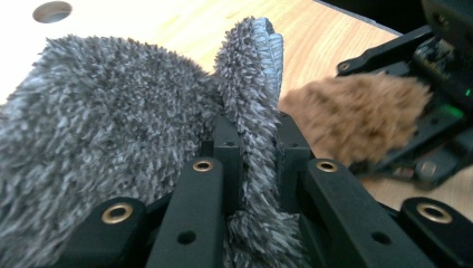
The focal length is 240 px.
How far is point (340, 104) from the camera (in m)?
0.14
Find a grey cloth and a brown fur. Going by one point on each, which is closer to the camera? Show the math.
Grey cloth: at (110, 109), depth: about 11.1 cm
Brown fur: at (355, 112), depth: about 13.6 cm
Depths: 11.1 < 13.6
Answer: grey cloth
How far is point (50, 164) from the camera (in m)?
0.09
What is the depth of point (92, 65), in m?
0.12
